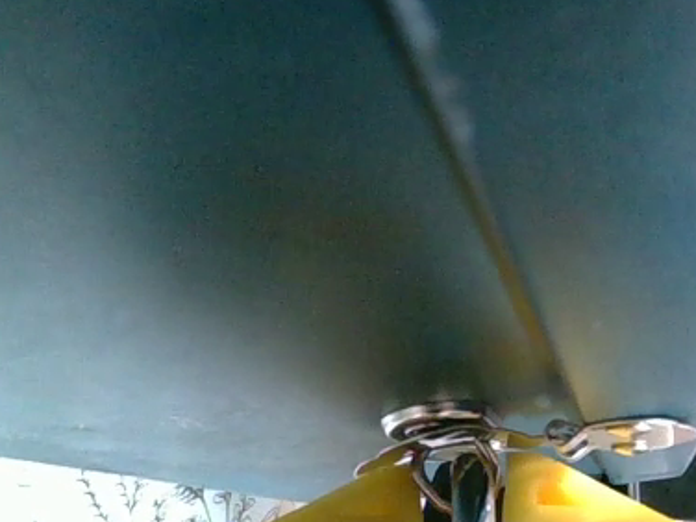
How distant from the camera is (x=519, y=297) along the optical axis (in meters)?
0.061

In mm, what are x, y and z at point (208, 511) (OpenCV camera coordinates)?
(-34, 62, 185)

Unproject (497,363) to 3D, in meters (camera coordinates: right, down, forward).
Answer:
(0.015, 0.011, 0.073)

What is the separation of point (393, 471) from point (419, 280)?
39 millimetres

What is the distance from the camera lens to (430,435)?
0.082 meters

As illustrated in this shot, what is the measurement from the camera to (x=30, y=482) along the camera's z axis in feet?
0.442

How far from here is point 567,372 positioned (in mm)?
75

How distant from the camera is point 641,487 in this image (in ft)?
0.627

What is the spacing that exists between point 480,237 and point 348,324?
1.8 centimetres

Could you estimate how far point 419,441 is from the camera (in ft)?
0.269

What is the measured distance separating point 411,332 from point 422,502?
0.082 ft

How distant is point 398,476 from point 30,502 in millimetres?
79

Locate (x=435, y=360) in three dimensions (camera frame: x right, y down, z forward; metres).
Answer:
(0.009, 0.010, 0.073)

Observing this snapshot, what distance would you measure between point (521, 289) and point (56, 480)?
0.364 ft

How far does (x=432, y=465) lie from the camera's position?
0.264ft

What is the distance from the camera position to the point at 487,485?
0.256ft

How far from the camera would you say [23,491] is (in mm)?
133
